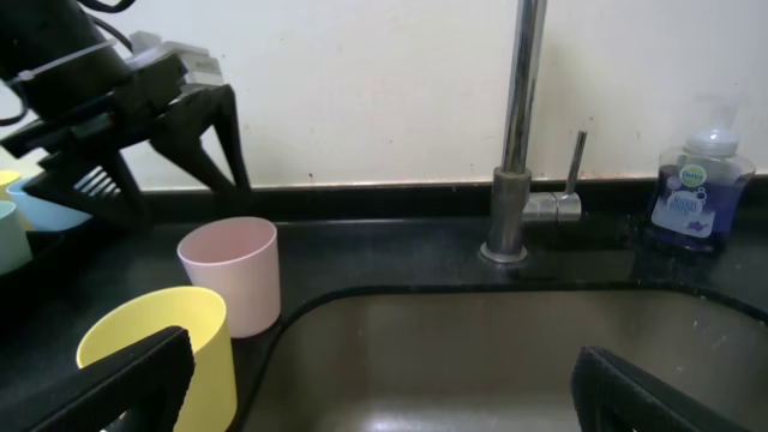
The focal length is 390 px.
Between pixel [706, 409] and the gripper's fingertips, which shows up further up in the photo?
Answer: the gripper's fingertips
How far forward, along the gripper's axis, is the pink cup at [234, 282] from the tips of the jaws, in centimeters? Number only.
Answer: 16.4
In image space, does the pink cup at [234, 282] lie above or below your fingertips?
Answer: above
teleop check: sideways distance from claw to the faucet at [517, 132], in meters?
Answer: right: 0.121
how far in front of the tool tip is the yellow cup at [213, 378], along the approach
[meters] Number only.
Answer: 0.081
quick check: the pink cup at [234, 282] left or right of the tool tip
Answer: left
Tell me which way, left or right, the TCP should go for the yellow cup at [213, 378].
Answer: left
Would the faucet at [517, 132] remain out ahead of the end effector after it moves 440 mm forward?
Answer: no
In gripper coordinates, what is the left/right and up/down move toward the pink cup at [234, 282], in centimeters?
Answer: left: 11.4 / down: 10.4
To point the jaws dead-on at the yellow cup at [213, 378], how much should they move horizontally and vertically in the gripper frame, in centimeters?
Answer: left: 9.8 / down: 10.7
